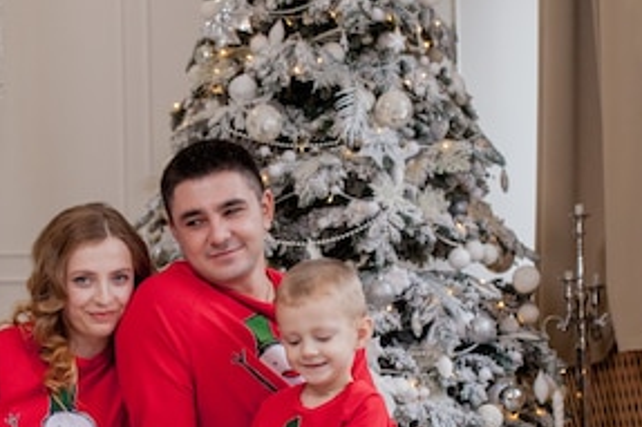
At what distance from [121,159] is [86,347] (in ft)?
11.1

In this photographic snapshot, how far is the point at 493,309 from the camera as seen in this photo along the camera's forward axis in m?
5.39

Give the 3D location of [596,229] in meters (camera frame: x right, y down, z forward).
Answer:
(0.81, 0.05, 5.81)

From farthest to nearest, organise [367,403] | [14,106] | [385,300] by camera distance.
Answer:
1. [14,106]
2. [385,300]
3. [367,403]

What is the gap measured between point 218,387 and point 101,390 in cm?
21

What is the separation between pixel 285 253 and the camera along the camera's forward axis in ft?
17.1

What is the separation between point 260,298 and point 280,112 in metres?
1.85

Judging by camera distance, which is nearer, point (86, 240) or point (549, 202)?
point (86, 240)

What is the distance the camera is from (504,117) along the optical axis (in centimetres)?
683

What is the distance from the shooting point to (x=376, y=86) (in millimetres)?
5339

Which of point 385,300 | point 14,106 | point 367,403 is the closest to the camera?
point 367,403

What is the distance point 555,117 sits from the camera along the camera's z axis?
5.93m

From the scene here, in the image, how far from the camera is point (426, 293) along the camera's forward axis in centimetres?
516

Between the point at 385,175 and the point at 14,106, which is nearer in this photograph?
the point at 385,175

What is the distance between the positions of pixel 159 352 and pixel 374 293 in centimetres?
187

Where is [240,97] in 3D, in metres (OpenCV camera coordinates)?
(-0.22, -0.32, 5.31)

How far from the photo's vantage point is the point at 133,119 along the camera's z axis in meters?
6.81

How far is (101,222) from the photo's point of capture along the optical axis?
3.43 m

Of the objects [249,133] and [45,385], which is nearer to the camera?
[45,385]

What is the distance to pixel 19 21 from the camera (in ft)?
22.3

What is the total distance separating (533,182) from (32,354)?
363cm

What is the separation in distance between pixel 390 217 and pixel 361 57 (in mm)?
524

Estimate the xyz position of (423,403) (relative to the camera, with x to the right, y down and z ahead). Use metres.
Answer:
(0.26, 0.49, 5.03)
